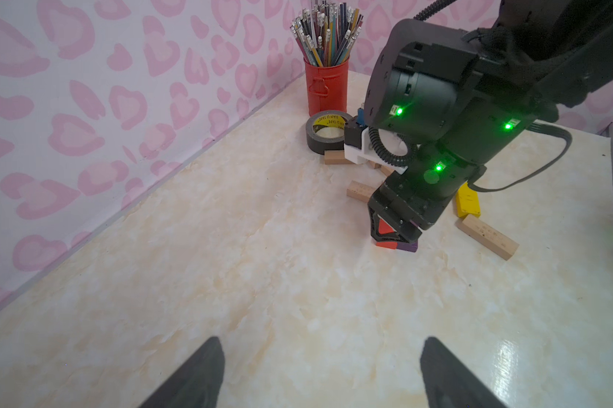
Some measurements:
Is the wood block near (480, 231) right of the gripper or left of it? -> Right
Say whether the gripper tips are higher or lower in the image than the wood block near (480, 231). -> Lower
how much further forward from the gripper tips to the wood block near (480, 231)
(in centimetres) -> About 25.2 cm
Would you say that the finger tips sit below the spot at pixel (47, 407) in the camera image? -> No
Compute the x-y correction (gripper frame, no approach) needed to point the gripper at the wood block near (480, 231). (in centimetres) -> Right 23.6 cm, down 10.6 cm
